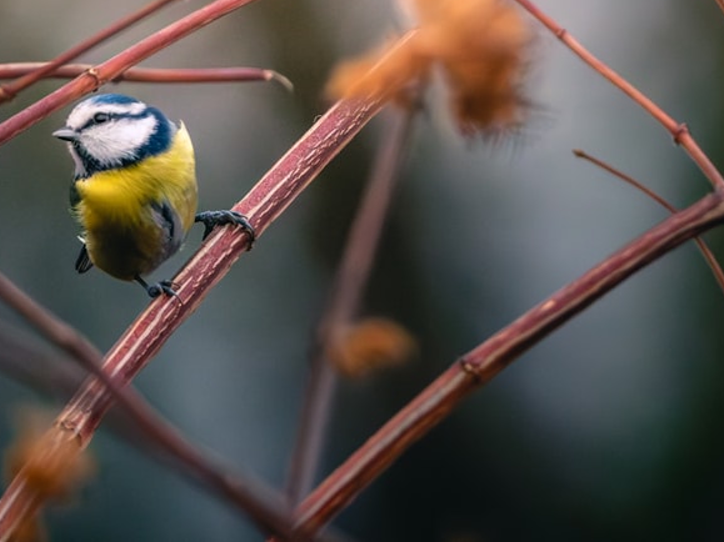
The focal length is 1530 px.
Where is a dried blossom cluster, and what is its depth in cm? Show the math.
Pixel: (453, 50)
Opposite edges: (340, 65), (528, 63)
Size in pixels = √((528 − 340)² + (65 − 63)²) = 188 px
Physical size ≈ 5.3 cm
Distance = focal length × physical size / size in pixels = 1530 × 5.3 / 188 = 43.1 cm
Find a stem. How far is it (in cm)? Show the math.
Pixel: (346, 302)
Opposite edges: (290, 497), (403, 108)
Size in pixels = √((403 − 290)² + (497 − 108)²) = 405 px
Physical size ≈ 11.9 cm
Distance = focal length × physical size / size in pixels = 1530 × 11.9 / 405 = 45.0 cm
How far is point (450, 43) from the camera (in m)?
0.431
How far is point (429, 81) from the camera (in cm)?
43.9
